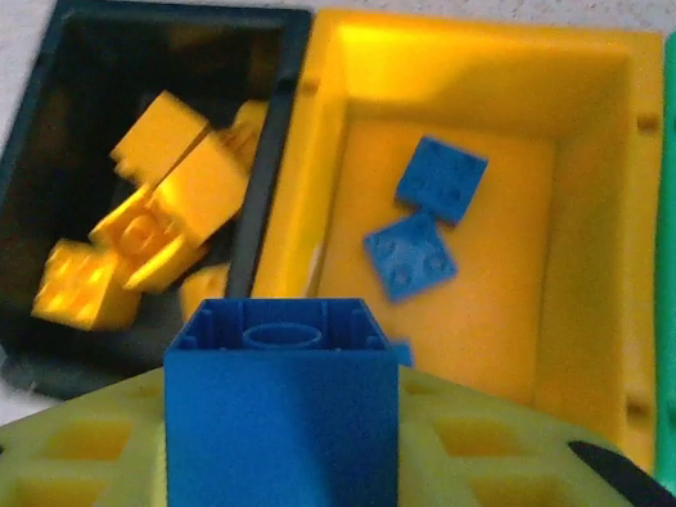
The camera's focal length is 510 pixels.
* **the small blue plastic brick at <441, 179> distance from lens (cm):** 22.4
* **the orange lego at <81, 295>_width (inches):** 1.8
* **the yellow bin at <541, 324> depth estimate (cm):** 21.5
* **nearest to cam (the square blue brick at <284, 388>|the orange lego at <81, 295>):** square blue brick
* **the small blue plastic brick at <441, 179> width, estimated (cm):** 3.1
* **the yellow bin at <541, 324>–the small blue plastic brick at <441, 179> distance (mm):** 75
